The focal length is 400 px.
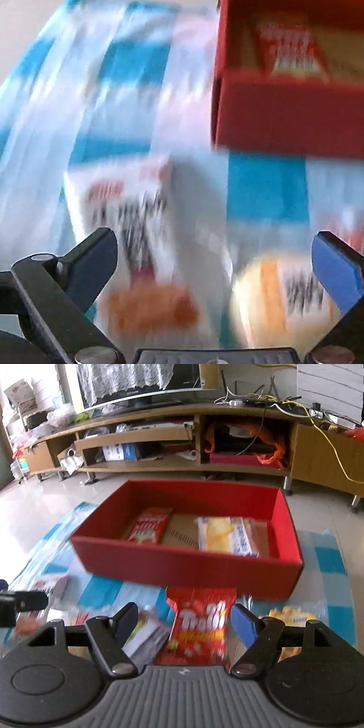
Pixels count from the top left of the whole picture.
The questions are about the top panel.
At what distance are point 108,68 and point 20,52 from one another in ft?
1.719

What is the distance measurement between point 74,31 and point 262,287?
0.291 metres

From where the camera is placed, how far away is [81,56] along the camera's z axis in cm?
33.3

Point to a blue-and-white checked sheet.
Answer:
(132, 61)

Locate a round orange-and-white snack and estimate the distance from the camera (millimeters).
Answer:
[286,298], 184 millimeters

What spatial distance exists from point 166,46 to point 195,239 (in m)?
0.184

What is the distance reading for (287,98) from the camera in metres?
0.229

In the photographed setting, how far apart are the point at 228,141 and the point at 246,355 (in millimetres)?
213

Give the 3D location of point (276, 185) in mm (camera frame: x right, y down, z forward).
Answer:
(63, 3, 266)

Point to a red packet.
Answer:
(291, 48)

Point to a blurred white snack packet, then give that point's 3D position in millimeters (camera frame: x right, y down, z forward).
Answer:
[132, 212], at (-29, 18, 238)

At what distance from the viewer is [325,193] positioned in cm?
26.2

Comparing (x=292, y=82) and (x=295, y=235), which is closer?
(x=292, y=82)

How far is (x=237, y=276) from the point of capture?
0.769ft

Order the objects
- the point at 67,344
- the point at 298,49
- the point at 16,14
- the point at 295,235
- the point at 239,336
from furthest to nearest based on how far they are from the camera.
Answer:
1. the point at 16,14
2. the point at 298,49
3. the point at 295,235
4. the point at 239,336
5. the point at 67,344

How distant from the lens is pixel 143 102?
12.00 inches

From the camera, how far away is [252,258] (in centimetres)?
24.0

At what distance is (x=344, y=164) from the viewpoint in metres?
0.273

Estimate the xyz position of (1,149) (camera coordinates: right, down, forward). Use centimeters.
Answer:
(-13.6, -2.2, 28.2)

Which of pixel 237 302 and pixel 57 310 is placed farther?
pixel 237 302

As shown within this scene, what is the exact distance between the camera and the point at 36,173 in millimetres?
271
